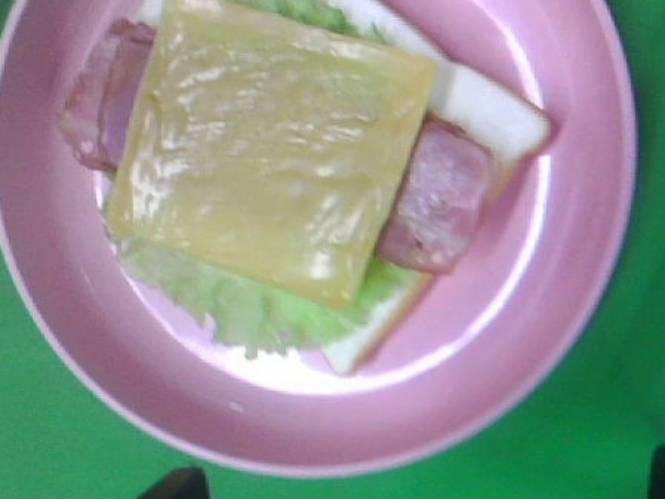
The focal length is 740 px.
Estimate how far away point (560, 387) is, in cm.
26.3
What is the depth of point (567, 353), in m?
0.261
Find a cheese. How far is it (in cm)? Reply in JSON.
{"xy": [274, 126], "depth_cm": 23.3}
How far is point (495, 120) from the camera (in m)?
0.229
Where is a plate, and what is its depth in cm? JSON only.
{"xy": [495, 323], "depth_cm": 25.4}
